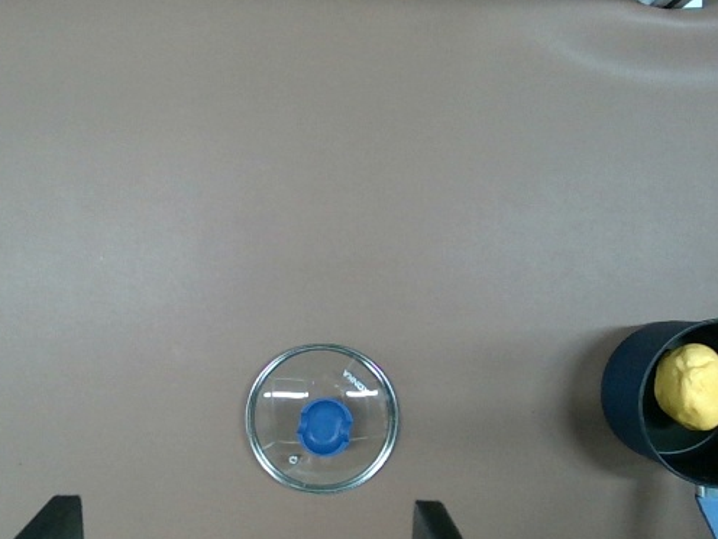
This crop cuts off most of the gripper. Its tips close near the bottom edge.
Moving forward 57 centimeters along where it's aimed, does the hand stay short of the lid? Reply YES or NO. NO
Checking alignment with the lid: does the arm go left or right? To center on the lid, the arm must translate right.
